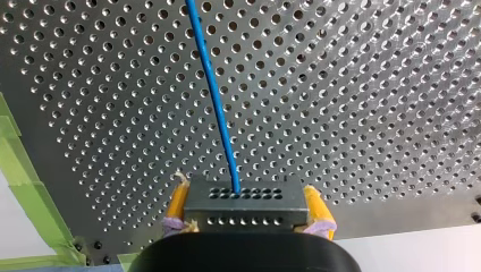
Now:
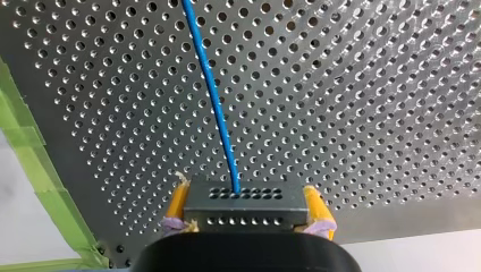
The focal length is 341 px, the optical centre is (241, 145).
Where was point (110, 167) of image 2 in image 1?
[89, 160]
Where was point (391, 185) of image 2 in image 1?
[373, 182]
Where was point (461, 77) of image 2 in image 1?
[442, 75]
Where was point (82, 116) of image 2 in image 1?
[59, 106]
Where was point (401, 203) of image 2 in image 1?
[381, 200]
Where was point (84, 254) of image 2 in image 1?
[60, 250]
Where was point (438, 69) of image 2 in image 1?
[420, 67]
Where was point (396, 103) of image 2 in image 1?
[379, 100]
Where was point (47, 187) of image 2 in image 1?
[21, 180]
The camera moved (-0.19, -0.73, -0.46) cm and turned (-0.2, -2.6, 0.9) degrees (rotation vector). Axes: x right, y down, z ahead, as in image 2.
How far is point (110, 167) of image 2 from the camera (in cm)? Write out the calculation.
In image 1: (89, 160)
Lens distortion: small
With the camera's turn undone = (89, 160) rotated by (0.2, 2.6, -0.9) degrees = (107, 161)
Disparity in y = 161 - 167 = -6 px, too small to triangulate
Estimated depth: about 40.7 cm
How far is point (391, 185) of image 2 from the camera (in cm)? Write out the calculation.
In image 1: (373, 182)
Lens distortion: small
With the camera's turn undone = (373, 182) rotated by (0.2, 2.6, -0.9) degrees = (392, 179)
Disparity in y = 179 - 185 = -6 px, too small to triangulate
Estimated depth: about 40.9 cm
